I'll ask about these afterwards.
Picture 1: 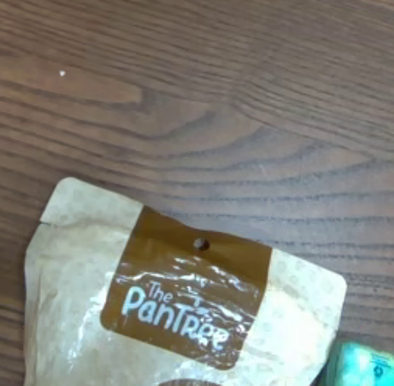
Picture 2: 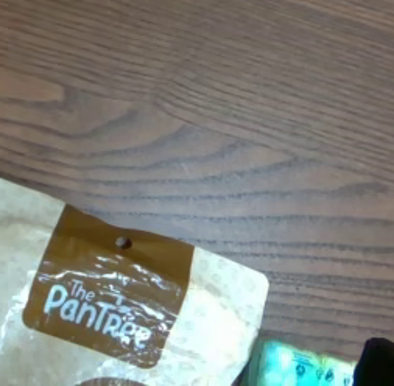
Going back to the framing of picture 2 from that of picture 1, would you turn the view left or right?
right

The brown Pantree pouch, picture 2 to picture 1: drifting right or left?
right

